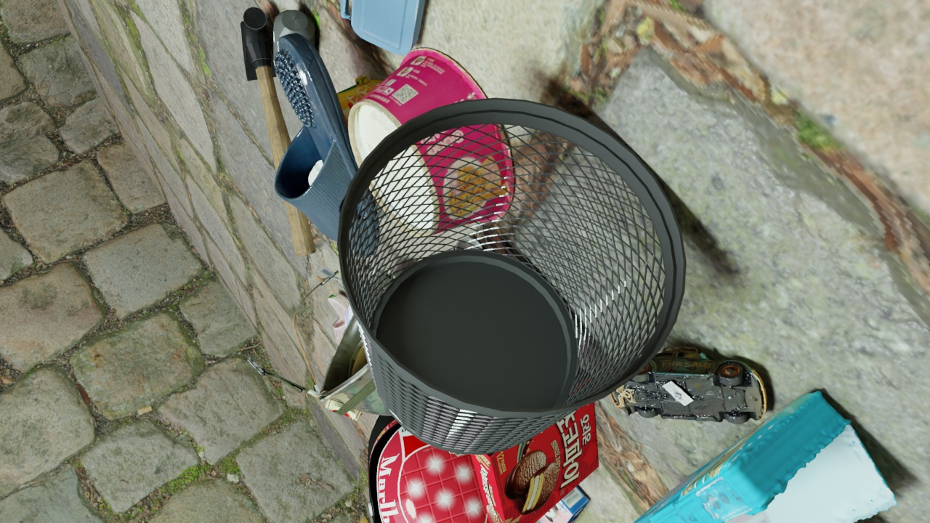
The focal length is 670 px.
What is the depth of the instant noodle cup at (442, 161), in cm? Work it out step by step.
Endpoints: (414, 49), (491, 221)
Physical size ≈ 17.7 cm
Size in the image = √((491 − 414)² + (221 − 49)²) = 188 px
Depth = focal length × physical size / size in the image = 670 × 17.7 / 188 = 63.1 cm
